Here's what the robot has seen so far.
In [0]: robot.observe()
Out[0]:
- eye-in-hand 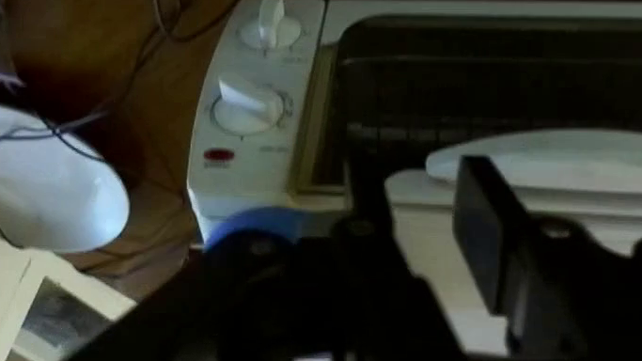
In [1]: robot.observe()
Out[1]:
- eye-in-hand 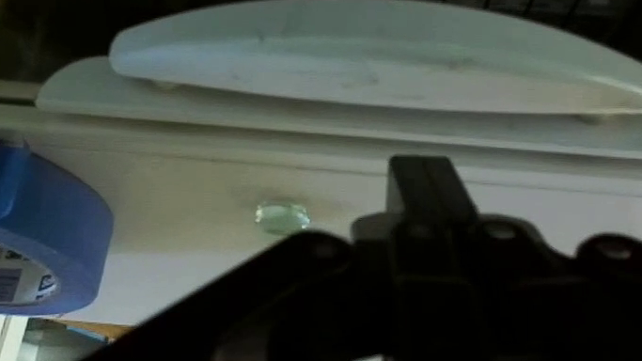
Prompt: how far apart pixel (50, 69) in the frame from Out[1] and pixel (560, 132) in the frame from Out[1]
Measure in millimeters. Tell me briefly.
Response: Around 198mm.

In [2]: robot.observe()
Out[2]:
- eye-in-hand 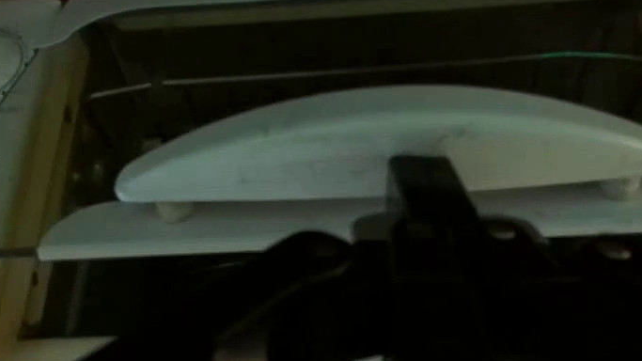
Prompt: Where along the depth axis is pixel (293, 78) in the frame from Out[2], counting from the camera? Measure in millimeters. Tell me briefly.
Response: Roughly 327mm from the viewpoint.

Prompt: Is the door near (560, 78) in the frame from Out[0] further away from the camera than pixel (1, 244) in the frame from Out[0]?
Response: No

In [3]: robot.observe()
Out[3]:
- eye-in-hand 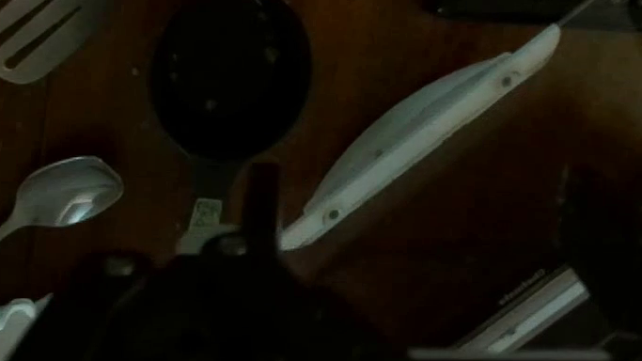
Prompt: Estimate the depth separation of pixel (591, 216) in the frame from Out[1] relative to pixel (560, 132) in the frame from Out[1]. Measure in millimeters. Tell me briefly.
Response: 36mm behind.

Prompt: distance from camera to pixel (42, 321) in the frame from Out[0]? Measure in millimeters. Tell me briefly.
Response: Roughly 2187mm.

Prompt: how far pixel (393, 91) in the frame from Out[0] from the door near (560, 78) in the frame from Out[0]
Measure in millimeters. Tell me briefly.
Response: Approximately 107mm.

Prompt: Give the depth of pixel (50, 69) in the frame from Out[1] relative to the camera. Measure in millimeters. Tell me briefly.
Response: Roughly 275mm.

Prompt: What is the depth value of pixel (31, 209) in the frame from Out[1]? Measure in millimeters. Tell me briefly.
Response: The camera is 205mm from pixel (31, 209) in the frame from Out[1].

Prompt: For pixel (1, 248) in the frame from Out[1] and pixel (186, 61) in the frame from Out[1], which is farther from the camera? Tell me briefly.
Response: Farther: pixel (1, 248) in the frame from Out[1]

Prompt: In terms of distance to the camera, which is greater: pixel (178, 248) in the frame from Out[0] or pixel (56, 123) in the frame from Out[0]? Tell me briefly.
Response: My answer is pixel (178, 248) in the frame from Out[0].

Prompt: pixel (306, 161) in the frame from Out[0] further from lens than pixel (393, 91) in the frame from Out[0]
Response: No

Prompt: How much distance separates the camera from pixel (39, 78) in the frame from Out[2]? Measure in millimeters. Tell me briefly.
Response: 298mm.

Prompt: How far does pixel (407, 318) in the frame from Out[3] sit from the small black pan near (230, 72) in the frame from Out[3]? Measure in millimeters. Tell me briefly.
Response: Around 223mm.

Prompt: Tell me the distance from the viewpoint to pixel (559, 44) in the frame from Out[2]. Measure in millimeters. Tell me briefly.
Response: 321mm.

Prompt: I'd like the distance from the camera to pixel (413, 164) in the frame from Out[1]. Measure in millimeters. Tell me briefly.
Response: The camera is 162mm from pixel (413, 164) in the frame from Out[1].

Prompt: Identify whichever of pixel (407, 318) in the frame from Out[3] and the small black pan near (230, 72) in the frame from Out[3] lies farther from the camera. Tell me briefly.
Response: Pixel (407, 318) in the frame from Out[3] sits farther back.

